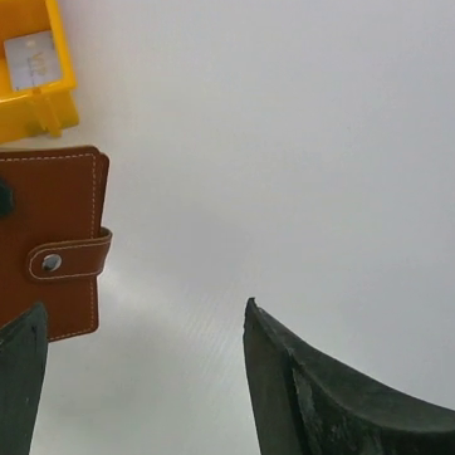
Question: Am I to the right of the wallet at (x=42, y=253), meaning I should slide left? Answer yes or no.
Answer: yes

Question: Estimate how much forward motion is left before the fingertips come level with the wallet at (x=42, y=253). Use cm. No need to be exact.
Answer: Looking down the gripper's axis, the fingertips are behind the wallet at (x=42, y=253) by 6cm.

